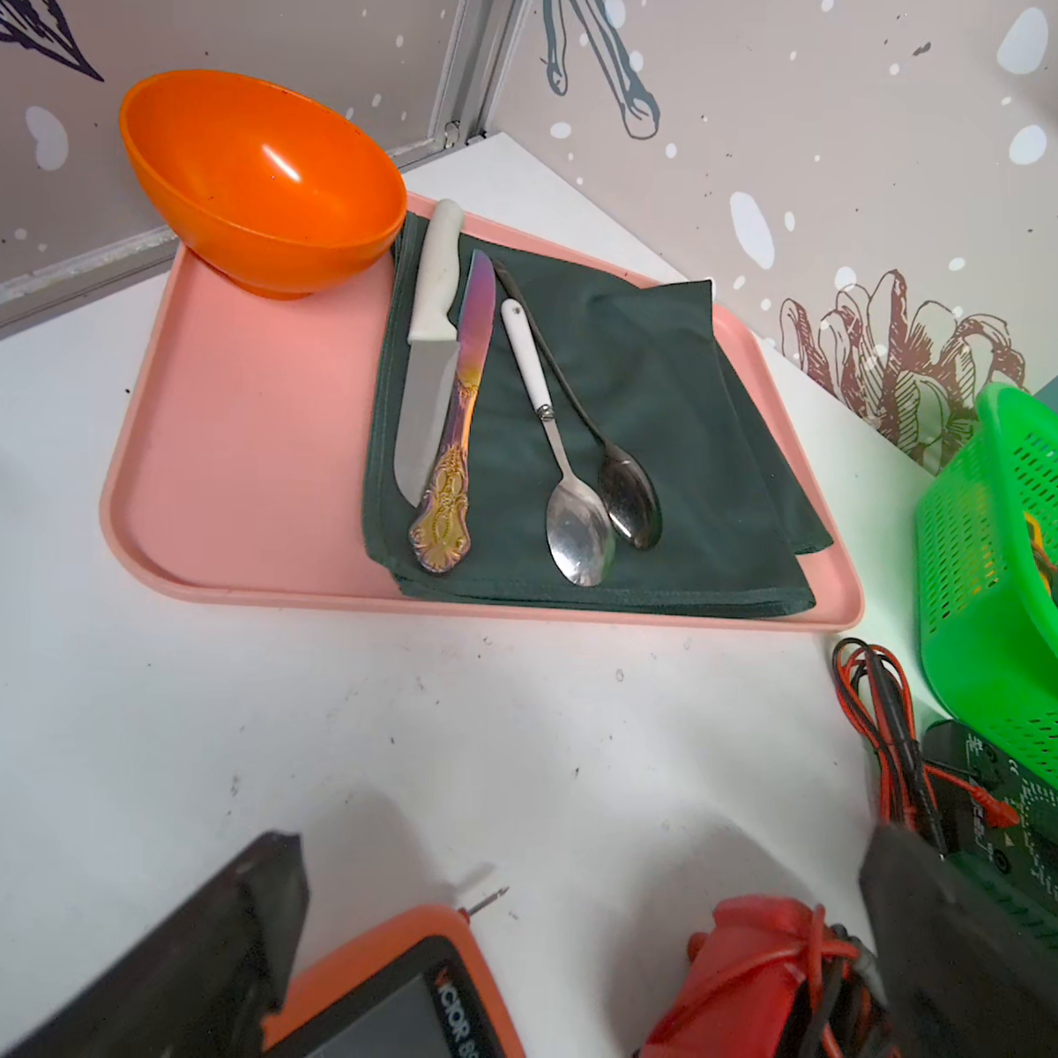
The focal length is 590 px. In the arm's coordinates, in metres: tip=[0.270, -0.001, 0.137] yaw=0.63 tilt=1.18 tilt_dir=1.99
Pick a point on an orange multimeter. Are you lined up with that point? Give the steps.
Orange multimeter: at (399, 997)
Spot straight below the gripper: (439, 914)
Gap right in the picture ≈ -0.007 m
Gap up in the picture ≈ -0.016 m
Picture right, in the arm's axes = (cos(yaw), sin(yaw)) = (cos(0.63), sin(0.63)) = (0.808, 0.589)
Picture up, in the arm's axes = (-sin(yaw), cos(yaw)) = (-0.589, 0.808)
Move = gap right × picture right + gap up × picture up = -0.007 × (0.808, 0.589) + (-0.016) × (-0.589, 0.808) = (0.004, -0.017) m
New position = tip + move = (0.270, -0.001) + (0.004, -0.017) = (0.274, -0.018) m
Distance to move = √(0.004² + (-0.017)²) = 0.017 m
Lined up (within 0.02 m)? 0.017 < 0.02, so yes
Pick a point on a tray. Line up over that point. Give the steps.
Tray: at (241, 450)
Spot straight below the gripper: (439, 914)
Gap right in the picture ≈ -0.095 m
Gap up in the picture ≈ 0.152 m
Picture right, in the arm's axes = (cos(yaw), sin(yaw)) = (cos(0.63), sin(0.63)) = (0.808, 0.589)
Picture up, in the arm's axes = (-sin(yaw), cos(yaw)) = (-0.589, 0.808)
Move = gap right × picture right + gap up × picture up = -0.095 × (0.808, 0.589) + 0.152 × (-0.589, 0.808) = (-0.166, 0.067) m
New position = tip + move = (0.270, -0.001) + (-0.166, 0.067) = (0.104, 0.066) m
Distance to move = √((-0.166)² + 0.067²) = 0.179 m
Lined up to begin with (within 0.02 m)? 0.179 ≥ 0.02, so no
